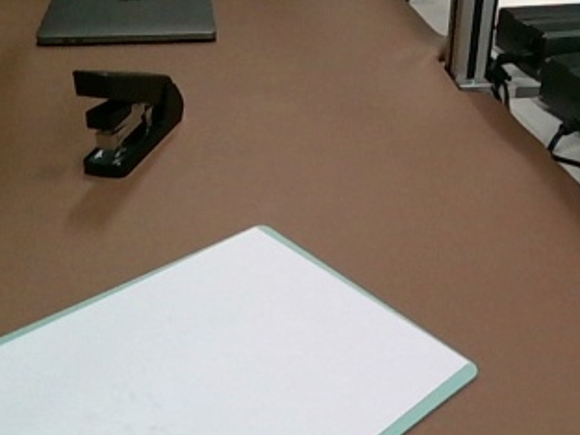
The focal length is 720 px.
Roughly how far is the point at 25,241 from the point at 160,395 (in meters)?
0.20

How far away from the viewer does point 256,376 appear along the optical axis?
435 mm

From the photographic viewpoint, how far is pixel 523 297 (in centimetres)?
49.1

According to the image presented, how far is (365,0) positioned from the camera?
44.03 inches

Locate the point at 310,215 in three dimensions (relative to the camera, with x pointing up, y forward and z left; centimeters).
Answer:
(0.1, 59.0, -1.8)

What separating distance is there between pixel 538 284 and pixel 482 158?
200 mm

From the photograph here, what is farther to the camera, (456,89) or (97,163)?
(456,89)

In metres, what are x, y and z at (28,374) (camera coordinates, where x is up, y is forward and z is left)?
(-0.092, 0.444, 0.149)

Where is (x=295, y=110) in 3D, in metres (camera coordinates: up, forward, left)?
(0.113, 0.767, -0.008)

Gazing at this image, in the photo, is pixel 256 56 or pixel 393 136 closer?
pixel 393 136

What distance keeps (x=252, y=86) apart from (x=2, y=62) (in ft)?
0.95

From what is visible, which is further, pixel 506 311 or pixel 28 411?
pixel 506 311

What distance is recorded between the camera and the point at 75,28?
957 millimetres

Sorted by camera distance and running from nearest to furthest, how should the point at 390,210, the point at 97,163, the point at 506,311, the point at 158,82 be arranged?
the point at 506,311, the point at 390,210, the point at 97,163, the point at 158,82

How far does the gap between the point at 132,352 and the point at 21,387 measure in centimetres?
6.2

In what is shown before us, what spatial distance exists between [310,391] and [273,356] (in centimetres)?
3.9

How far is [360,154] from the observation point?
67.8 centimetres

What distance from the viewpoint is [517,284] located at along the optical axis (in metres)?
0.50

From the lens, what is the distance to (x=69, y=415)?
0.41 m

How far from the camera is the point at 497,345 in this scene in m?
0.45

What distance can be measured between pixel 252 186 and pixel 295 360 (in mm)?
222

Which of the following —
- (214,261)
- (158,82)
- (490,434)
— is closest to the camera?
(490,434)

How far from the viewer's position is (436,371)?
0.43 m
